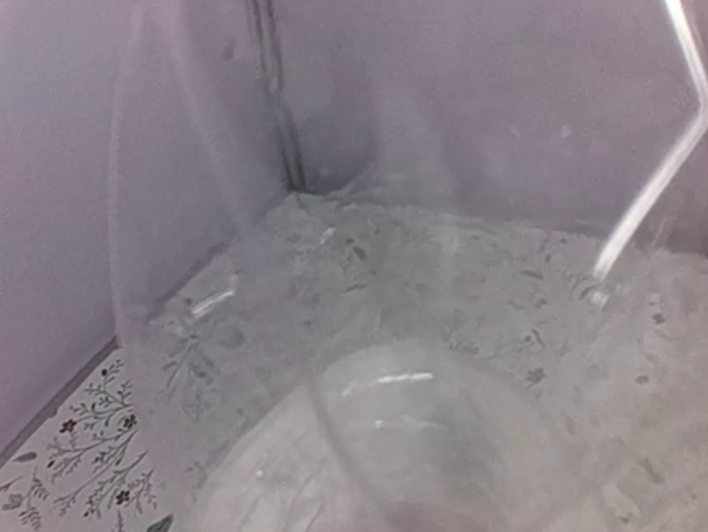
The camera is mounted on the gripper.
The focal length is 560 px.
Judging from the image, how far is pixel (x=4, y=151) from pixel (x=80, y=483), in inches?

12.9 in

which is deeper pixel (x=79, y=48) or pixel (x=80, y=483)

pixel (x=79, y=48)

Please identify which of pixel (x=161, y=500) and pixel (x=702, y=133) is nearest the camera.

pixel (x=161, y=500)

